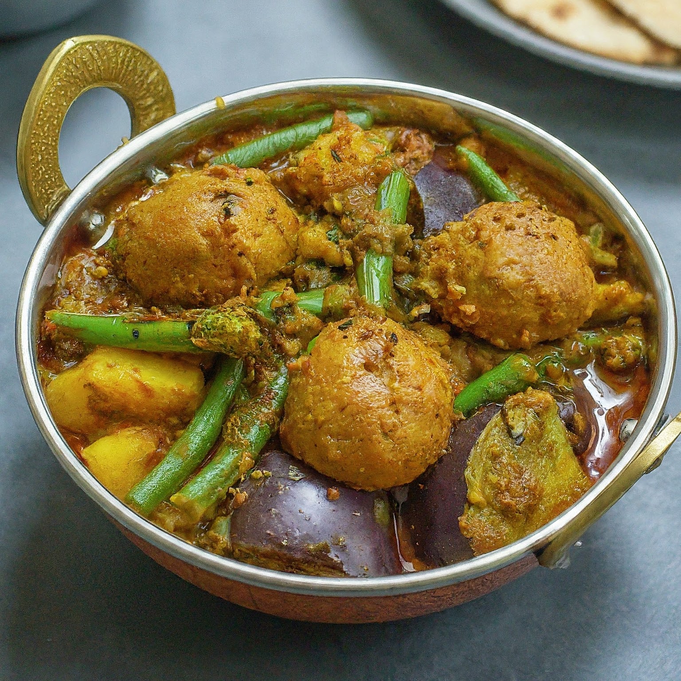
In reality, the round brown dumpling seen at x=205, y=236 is 41 millimeters wide.
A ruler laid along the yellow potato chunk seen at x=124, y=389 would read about 35 millimeters.
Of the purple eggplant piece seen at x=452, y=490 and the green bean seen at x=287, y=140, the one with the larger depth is the green bean.
